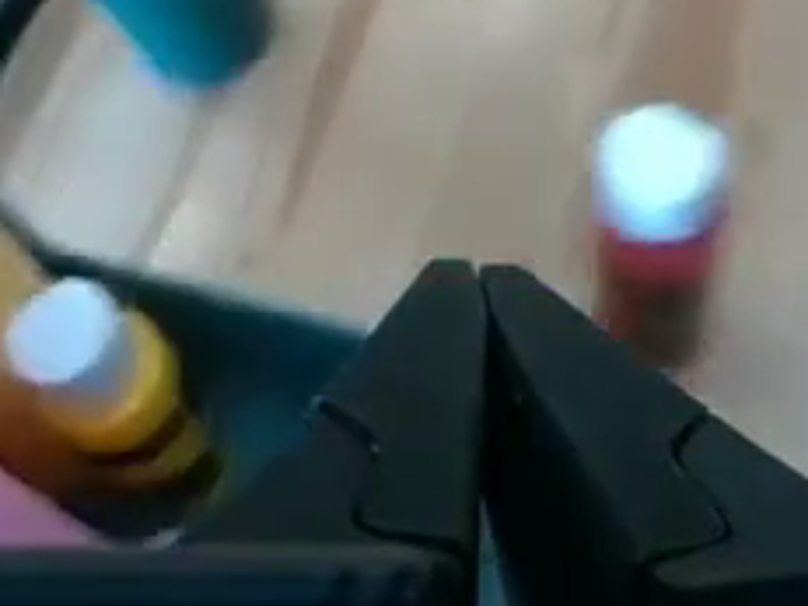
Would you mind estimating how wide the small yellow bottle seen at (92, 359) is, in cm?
3.3cm
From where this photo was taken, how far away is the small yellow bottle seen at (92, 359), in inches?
10.2in
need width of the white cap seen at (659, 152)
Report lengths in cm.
3.0cm
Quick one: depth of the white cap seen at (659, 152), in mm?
265mm
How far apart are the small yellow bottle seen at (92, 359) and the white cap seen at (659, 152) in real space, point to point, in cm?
14.0cm
